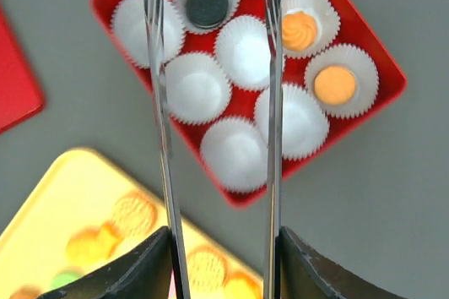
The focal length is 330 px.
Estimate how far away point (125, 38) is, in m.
0.339
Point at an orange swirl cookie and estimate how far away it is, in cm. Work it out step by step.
Location: (299, 26)
Endpoints: (300, 11), (300, 51)
Size in the image = 51 - 11 = 40 px
Physical size: about 4.0 cm
Depth = focal length * physical size / size in the image = 330 * 4.0 / 40 = 33.0 cm
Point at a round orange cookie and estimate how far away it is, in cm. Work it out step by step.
Location: (335, 85)
Endpoints: (320, 71), (349, 100)
Size in the image = sqrt((349 - 320)^2 + (100 - 71)^2) = 41 px
Physical size: about 4.3 cm
Depth = focal length * physical size / size in the image = 330 * 4.3 / 41 = 34.6 cm
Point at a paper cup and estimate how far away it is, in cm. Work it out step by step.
Location: (197, 84)
Endpoints: (196, 52), (200, 123)
Size in the image = sqrt((200 - 196)^2 + (123 - 52)^2) = 71 px
Physical size: about 7.3 cm
Depth = focal length * physical size / size in the image = 330 * 7.3 / 71 = 33.9 cm
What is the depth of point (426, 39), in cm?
35.2
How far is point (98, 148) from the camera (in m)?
0.368
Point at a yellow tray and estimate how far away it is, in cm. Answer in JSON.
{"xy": [87, 214], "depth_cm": 36.6}
